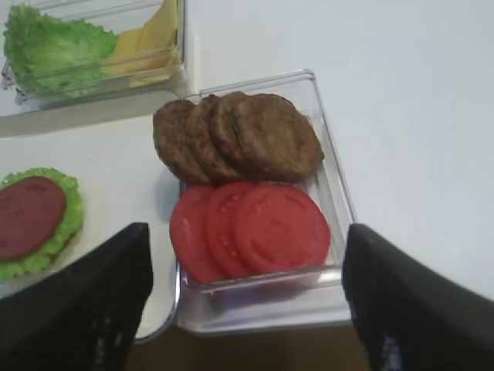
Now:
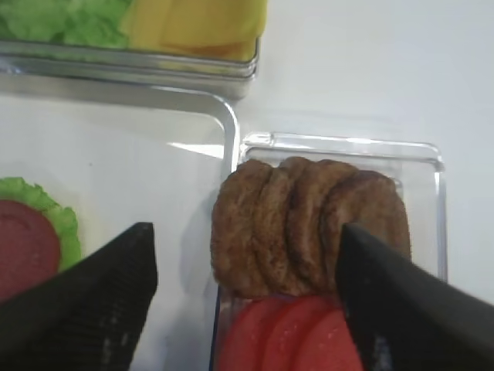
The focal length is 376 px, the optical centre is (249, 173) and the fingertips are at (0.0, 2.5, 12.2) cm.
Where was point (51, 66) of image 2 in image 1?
[59, 96]
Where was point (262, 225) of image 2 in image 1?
[190, 126]
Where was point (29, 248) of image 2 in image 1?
[44, 202]
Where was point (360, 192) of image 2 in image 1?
[257, 98]
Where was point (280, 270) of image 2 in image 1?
[208, 152]
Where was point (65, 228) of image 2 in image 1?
[69, 187]
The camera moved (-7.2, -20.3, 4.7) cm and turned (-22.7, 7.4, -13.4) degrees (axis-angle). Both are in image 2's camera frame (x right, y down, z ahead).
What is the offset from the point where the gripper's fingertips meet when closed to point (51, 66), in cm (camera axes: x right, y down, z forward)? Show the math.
Match in image 1: (59, 96)
Lens distortion: small
Without the rotation = (59, 96) rotated by (22.7, -7.4, 13.4) degrees = (-8, -166)
Parallax in y = -166 - 66 = -232 px
Pixels from centre = -166 - 173 = -339 px
Depth = (focal length × move down - pixels from centre × move ahead) / parallax = (376 × (-20.3) - (-339) × 4.7) / (-232) = (-7632.8 - (-1593.3)) / (-232) = -6039.5 / (-232) = 26.0 cm
Right of the camera ≈ -13.5 cm
Down from the camera ≈ -7.4 cm
From the fingertips = (right, down, depth) - fingertips = (-13.5, -7.4, 26.0) - (0.0, 2.5, 12.2) = (-13.5, -9.9, 13.8) cm
Is that point where the fingertips would close? no
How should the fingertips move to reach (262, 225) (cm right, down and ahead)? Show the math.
Match in image 1: (190, 126)
Lens distortion: small
Without the rotation = (190, 126) rotated by (22.7, -7.4, 13.4) degrees = (160, -68)
Parallax in y = -68 - 225 = -293 px
Pixels from centre = -68 - 173 = -241 px
Depth = (focal length × move down - pixels from centre × move ahead) / parallax = (376 × (-20.3) - (-241) × 4.7) / (-293) = (-7632.8 - (-1132.7)) / (-293) = -6500.1 / (-293) = 22.2 cm
Right of the camera = (x - centre x) × depth / focal length = (262 - 249) × 22.2 / 376 = 0.8 cm
Down from the camera = (y - centre y) × depth / focal length = (225 - 173) × 22.2 / 376 = 3.1 cm
From the fingertips = (right, down, depth) - fingertips = (0.8, 3.1, 22.2) - (0.0, 2.5, 12.2) = (0.8, 0.6, 10.0) cm
Is that point where the fingertips would close? no
